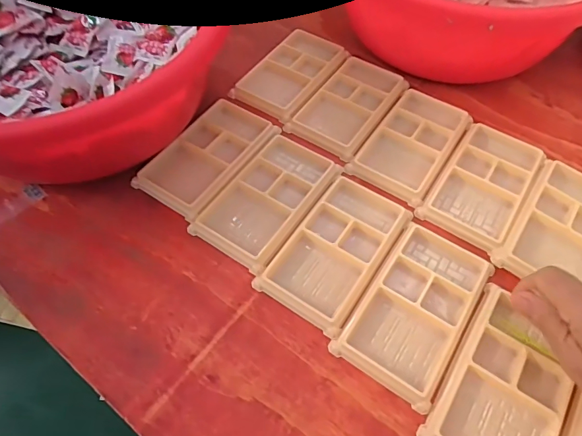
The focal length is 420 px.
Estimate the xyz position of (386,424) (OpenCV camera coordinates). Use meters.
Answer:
(0.066, 0.144, 0.289)

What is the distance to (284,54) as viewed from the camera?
488 mm

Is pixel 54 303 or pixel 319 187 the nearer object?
pixel 54 303

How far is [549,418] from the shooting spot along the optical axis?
0.284 m

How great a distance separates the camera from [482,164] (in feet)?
1.358

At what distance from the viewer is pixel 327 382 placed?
0.996 feet

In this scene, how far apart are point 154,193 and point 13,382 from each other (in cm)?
88.0

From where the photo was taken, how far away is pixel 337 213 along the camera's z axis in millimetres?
374

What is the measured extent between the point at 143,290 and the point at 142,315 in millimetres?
22

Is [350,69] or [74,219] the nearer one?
[74,219]

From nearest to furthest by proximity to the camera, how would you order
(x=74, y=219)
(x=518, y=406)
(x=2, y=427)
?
(x=518, y=406) → (x=74, y=219) → (x=2, y=427)

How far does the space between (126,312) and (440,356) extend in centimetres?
24.4

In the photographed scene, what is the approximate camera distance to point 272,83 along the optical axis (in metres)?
0.462

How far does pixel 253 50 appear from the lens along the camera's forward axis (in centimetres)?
50.5

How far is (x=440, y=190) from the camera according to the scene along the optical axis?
1.273 feet

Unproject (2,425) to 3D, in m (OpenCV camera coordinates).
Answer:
(-0.609, 0.439, 0.876)

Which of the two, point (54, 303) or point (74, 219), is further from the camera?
point (74, 219)

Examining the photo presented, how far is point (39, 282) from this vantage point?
337 mm

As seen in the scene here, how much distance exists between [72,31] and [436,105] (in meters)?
0.376

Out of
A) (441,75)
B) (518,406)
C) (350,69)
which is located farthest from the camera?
(350,69)

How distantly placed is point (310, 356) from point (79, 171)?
0.813ft

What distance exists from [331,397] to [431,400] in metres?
0.071

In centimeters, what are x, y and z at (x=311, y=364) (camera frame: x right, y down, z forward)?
(1.5, 11.0, 31.0)
